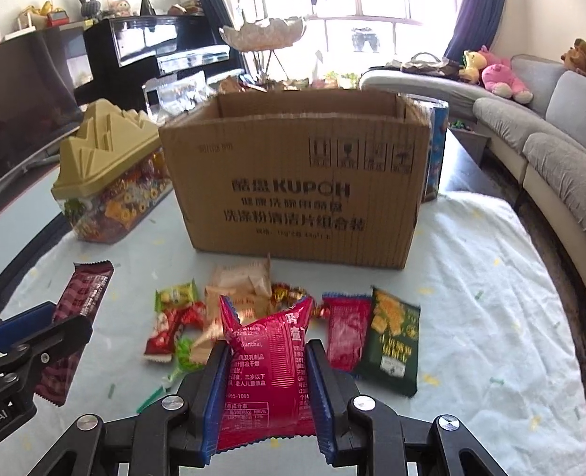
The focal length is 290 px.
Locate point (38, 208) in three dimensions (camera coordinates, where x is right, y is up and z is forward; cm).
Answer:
(-107.2, 16.4, 88.4)

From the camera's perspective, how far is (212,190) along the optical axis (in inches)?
10.25

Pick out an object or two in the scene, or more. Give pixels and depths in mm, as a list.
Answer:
- open cardboard box (301, 181): 238 mm
- puffy red snack packet (268, 370): 95 mm
- dark green packet (393, 341): 193 mm

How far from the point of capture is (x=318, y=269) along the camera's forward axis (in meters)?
0.29

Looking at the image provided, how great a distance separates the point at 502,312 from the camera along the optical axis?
0.22m

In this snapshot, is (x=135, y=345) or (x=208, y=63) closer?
(x=135, y=345)

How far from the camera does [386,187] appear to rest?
0.22 meters

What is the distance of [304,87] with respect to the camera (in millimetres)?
579

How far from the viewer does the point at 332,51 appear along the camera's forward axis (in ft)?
11.53

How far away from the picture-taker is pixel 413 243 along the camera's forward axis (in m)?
0.31

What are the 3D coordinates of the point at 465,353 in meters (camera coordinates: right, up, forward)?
(0.146, -0.090, 0.198)

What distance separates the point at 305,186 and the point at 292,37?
469mm

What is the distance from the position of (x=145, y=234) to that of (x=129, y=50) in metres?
1.82

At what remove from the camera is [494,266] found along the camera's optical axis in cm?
27.4

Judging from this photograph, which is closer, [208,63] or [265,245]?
[265,245]

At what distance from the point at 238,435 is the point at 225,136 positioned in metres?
0.21

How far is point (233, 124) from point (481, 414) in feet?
0.96

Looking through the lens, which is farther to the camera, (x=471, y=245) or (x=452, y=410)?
(x=471, y=245)
